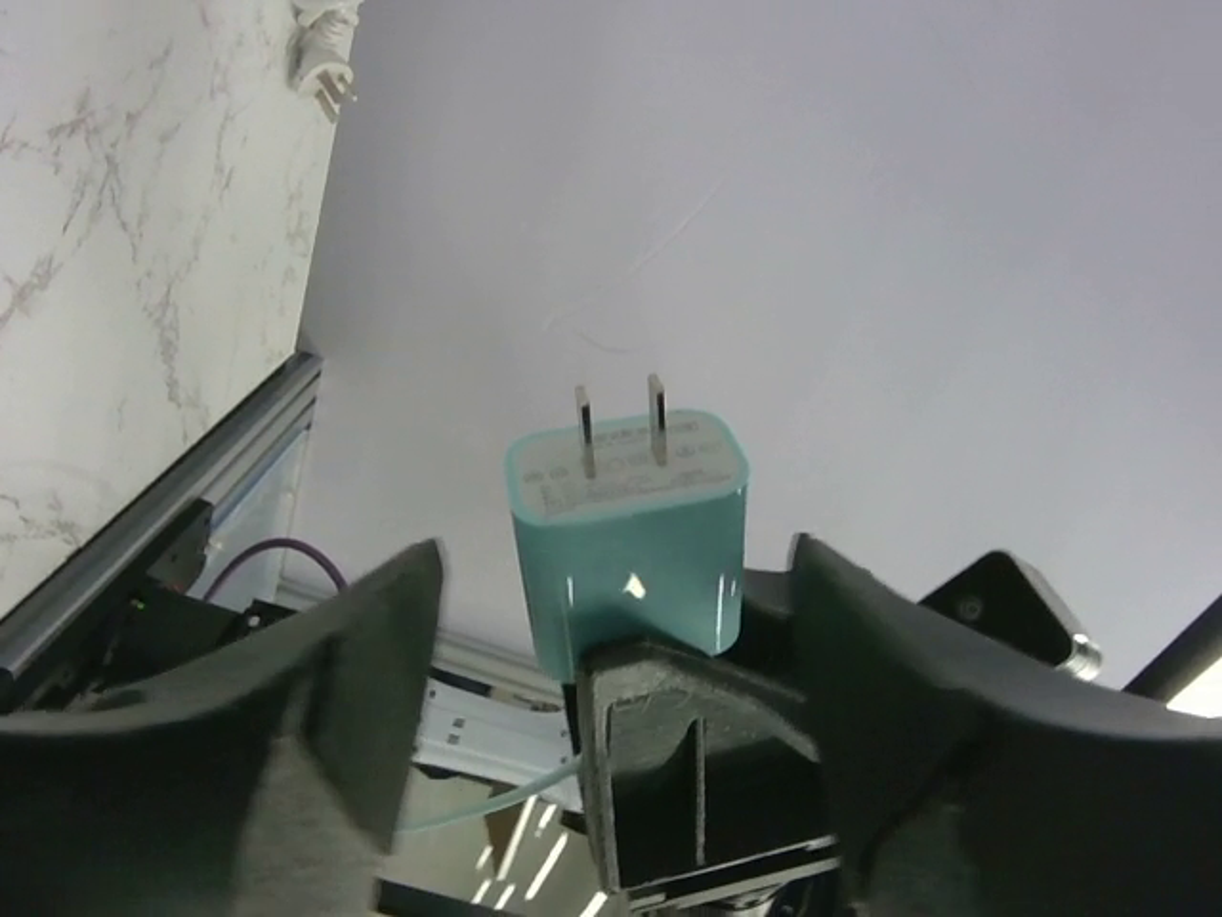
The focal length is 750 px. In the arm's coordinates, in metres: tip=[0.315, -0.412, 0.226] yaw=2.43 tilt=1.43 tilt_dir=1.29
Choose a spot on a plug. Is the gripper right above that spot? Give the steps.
Plug: pixel (631, 505)
Where the gripper would land: left of the picture
Gap right in the picture ≈ 0.022 m
Gap up in the picture ≈ 0.020 m
Picture right, in the arm's axes = (cos(yaw), sin(yaw)) = (cos(2.43), sin(2.43)) = (-0.757, 0.653)
Picture up, in the arm's axes = (-sin(yaw), cos(yaw)) = (-0.653, -0.757)
Move = gap right × picture right + gap up × picture up = 0.022 × (-0.757, 0.653) + 0.020 × (-0.653, -0.757) = (-0.030, -0.001) m
Goal = tip + move = (0.315, -0.412) + (-0.030, -0.001) = (0.285, -0.413) m
Distance to move = √((-0.030)² + (-0.001)²) = 0.030 m
Lined up (within 0.02 m)? 0.030 ≥ 0.02, so no
